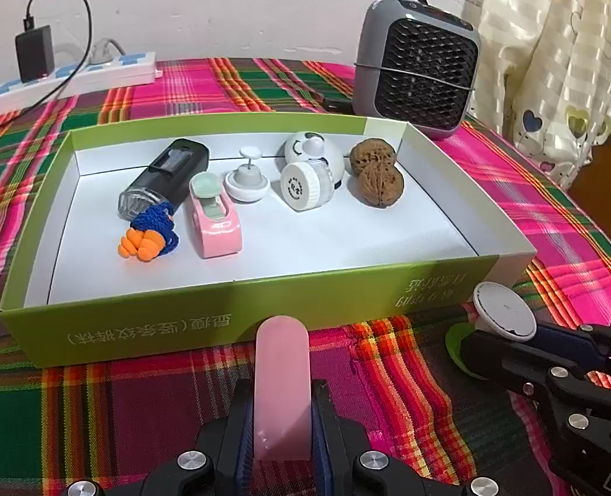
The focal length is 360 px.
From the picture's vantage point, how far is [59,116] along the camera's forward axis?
0.919 feet

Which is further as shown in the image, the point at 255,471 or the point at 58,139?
the point at 58,139

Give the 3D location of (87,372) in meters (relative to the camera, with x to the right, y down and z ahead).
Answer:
(-0.082, 0.045, 0.112)

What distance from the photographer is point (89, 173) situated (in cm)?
20.2

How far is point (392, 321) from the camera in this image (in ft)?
0.511

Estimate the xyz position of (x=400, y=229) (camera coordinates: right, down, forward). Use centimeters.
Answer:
(5.6, -1.2, 21.0)

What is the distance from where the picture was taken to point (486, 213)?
0.652 feet

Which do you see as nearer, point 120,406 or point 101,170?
point 120,406

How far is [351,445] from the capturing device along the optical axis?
0.081 m

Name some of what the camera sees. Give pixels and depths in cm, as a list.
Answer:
- pink bar (282, 382): 10.4 cm
- box (140, 338): 11.2 cm

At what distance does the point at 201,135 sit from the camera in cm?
21.7

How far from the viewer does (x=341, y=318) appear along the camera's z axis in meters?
0.143

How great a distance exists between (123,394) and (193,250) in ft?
0.255

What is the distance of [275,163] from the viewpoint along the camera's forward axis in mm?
239

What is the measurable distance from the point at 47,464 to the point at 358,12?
69.3 centimetres

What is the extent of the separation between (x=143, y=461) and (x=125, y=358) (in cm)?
4.0

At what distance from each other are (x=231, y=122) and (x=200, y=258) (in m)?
0.101

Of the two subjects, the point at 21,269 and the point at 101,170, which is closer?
the point at 21,269
